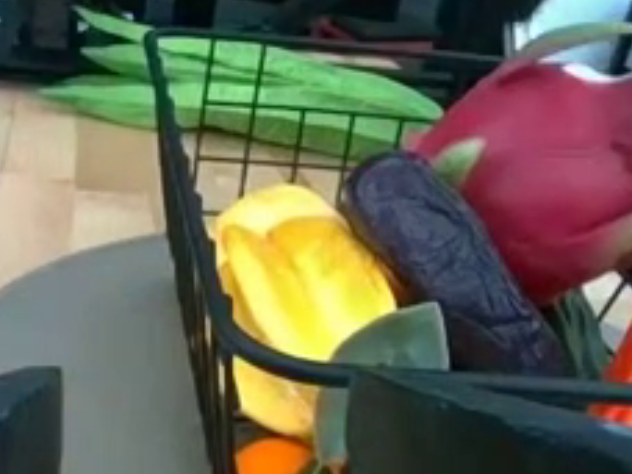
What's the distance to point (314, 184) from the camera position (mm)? It's 628 millimetres away.
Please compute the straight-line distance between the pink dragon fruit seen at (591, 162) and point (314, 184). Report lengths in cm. Roughly 32.9 centimetres.
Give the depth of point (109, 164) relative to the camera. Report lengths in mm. Estimated at 590 millimetres.
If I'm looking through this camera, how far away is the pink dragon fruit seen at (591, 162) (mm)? Maybe 312 millimetres.
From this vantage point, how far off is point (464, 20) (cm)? Approximately 84.5 centimetres.
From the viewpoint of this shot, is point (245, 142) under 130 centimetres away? Yes
